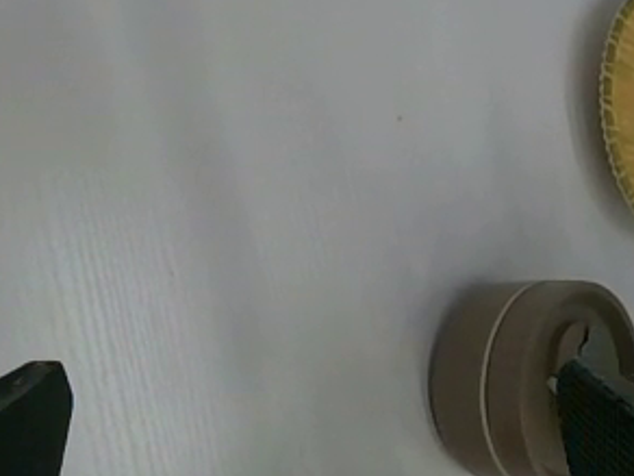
The point at (615, 346) appears at a camera distance of 463 millimeters.
The Euclidean distance from the point at (428, 322) to the point at (407, 66) measures 138 millimeters.
The direct distance between the point at (622, 238) and the point at (615, 346) works out to 144 millimeters.
The distance of the point at (396, 144) from the point at (118, 83) is about 160 millimeters.
Between the point at (172, 240) and the point at (396, 144), the one that lies farther from the camera is the point at (396, 144).
Seen from the camera, the point at (428, 322) lies at a depth of 459 millimeters.
From the viewpoint of this photo, the point at (118, 83) is 349 millimeters away.
